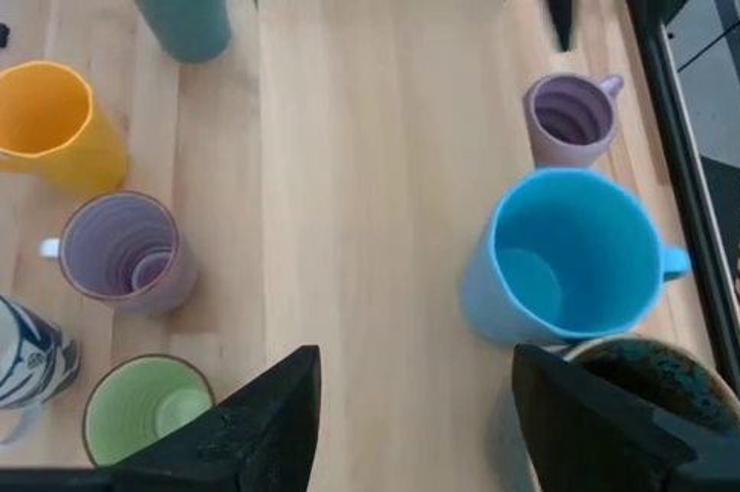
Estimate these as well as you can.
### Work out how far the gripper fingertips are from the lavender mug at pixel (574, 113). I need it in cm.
42 centimeters

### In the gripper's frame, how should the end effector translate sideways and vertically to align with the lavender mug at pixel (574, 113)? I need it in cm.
17 centimeters to the right, then 4 centimeters up

